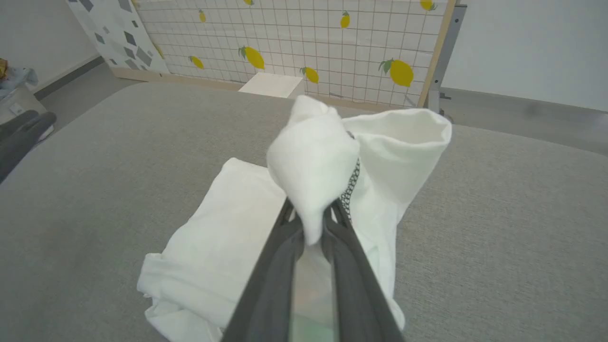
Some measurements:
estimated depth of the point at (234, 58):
40.8 inches
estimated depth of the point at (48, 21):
54.8 inches
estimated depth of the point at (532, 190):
11.1 inches
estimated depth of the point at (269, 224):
10.7 inches
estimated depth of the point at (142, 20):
42.1 inches
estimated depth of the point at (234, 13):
34.7 inches
